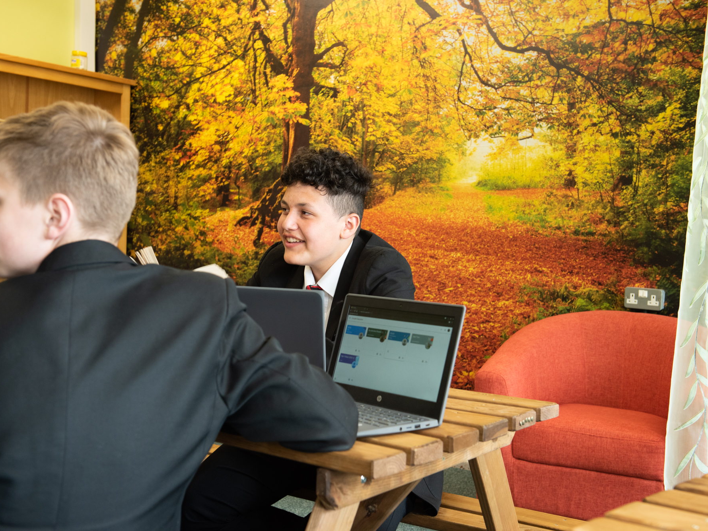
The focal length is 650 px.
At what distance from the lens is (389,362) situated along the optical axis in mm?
1370

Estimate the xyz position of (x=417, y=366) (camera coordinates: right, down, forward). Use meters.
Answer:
(0.13, 0.21, 1.32)

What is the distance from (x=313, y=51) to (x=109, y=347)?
3.34 m

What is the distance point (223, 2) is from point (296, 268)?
9.01 feet

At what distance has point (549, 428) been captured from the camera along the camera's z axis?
2.48 metres

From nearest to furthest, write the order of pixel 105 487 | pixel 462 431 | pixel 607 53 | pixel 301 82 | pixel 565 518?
pixel 105 487, pixel 462 431, pixel 565 518, pixel 607 53, pixel 301 82

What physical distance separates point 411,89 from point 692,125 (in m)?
1.44

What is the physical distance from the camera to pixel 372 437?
3.93 ft

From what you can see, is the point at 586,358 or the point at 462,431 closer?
the point at 462,431

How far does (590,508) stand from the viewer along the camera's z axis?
7.92ft

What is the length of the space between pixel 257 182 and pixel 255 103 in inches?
19.7

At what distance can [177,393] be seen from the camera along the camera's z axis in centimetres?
95

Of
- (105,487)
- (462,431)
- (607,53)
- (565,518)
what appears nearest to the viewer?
(105,487)

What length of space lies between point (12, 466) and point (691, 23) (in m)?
3.23

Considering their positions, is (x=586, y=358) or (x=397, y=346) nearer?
(x=397, y=346)

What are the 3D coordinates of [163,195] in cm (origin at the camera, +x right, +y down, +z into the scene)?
(-132, -49, 447)

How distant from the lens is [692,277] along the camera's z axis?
2.14 m

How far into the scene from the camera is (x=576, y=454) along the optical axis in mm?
2425

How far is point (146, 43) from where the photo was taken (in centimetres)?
454

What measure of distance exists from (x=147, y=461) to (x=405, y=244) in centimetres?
285

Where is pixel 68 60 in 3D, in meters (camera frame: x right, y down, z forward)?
(-2.08, -1.49, 4.69)

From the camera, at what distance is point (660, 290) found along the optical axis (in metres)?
3.04

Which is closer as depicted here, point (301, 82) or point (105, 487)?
point (105, 487)
